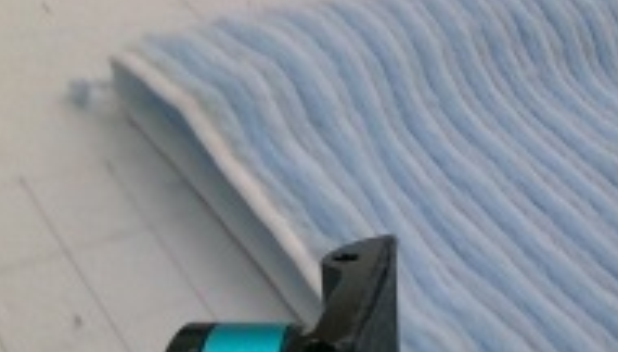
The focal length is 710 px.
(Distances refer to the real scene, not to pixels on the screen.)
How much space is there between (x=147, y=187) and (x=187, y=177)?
0.034ft

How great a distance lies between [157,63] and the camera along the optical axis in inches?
8.15

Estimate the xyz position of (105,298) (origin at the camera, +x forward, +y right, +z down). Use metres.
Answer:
(0.166, -0.044, 0.027)

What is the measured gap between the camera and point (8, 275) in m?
0.167

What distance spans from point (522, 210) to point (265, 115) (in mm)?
83

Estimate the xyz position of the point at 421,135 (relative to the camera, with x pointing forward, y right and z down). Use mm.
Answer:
(235, 37, -14)

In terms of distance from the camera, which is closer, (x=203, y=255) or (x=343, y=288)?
(x=343, y=288)

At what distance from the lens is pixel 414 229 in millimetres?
200

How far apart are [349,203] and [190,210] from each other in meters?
0.043

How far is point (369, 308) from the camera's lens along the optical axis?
0.084 m

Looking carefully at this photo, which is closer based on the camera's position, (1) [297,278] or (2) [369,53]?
(1) [297,278]

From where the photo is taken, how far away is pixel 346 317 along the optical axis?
0.080 m

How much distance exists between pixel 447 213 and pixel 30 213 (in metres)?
0.108

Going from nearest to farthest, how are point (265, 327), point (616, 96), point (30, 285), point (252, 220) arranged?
point (265, 327)
point (30, 285)
point (252, 220)
point (616, 96)

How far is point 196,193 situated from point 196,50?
0.044m

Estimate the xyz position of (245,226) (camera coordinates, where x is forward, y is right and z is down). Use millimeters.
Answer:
(188, -15, 13)

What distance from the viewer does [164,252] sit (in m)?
0.179

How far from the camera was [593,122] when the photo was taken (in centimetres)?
26.4

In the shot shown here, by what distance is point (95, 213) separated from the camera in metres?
0.185

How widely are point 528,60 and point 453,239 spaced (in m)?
0.104

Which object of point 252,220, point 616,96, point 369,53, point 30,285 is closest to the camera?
point 30,285

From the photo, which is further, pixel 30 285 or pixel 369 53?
pixel 369 53

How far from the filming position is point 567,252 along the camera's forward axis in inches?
8.07
